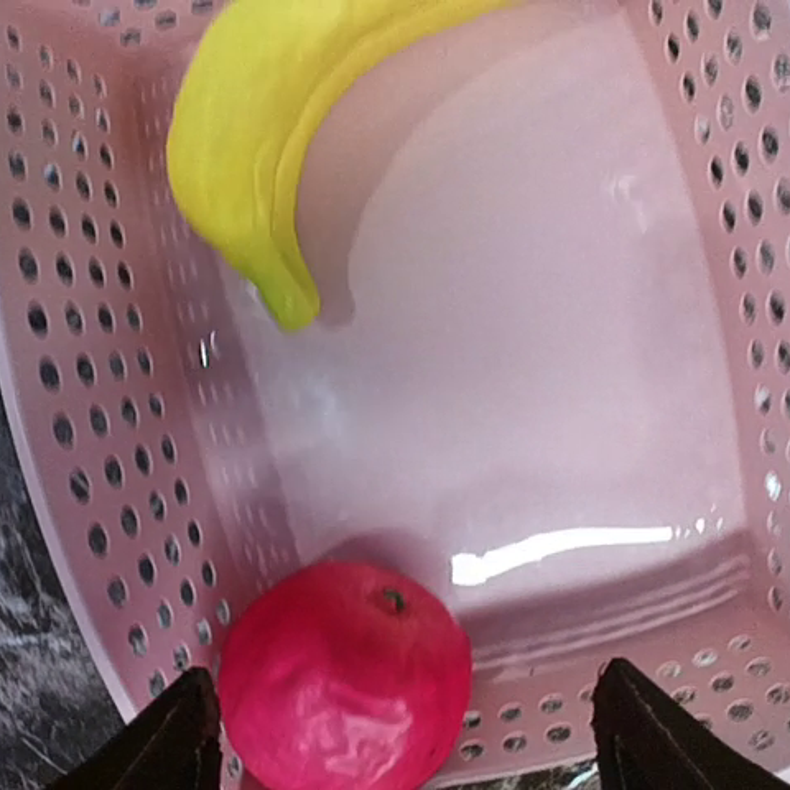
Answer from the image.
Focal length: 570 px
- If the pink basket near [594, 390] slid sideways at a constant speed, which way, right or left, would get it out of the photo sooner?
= right
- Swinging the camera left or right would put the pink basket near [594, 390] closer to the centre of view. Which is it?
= right
